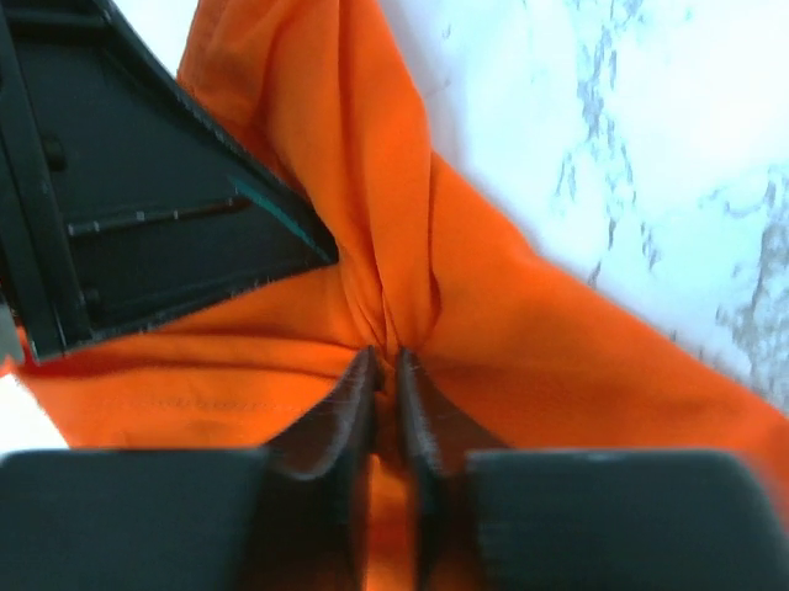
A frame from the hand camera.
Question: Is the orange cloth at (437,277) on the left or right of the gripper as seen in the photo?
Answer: right

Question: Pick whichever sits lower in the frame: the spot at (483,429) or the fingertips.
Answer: the spot at (483,429)

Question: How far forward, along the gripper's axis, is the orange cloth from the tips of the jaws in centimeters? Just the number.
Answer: 1.2

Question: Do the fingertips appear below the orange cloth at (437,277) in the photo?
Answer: yes

